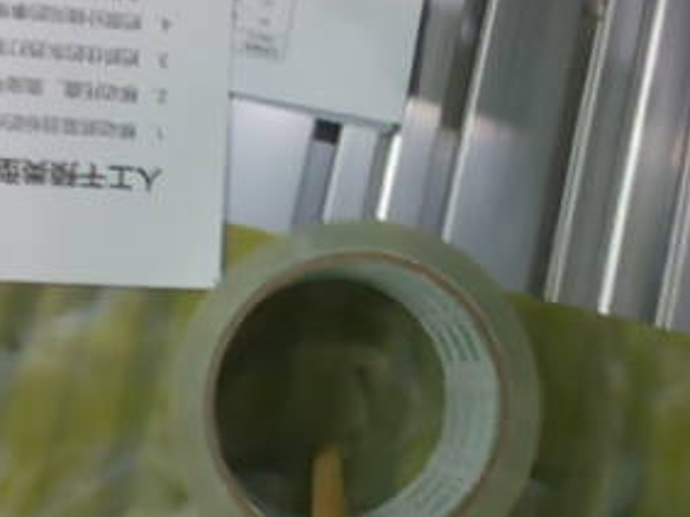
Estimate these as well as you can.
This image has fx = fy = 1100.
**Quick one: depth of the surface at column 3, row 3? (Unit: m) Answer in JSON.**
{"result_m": 0.341}

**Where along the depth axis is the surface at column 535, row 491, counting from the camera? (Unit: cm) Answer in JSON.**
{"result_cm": 35.3}

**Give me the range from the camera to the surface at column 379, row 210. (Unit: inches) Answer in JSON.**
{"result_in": 14.0}

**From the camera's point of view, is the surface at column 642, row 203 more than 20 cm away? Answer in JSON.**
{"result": true}

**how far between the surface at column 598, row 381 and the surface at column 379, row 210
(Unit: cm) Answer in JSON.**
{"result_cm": 9.1}

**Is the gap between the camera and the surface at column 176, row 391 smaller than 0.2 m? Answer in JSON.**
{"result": false}

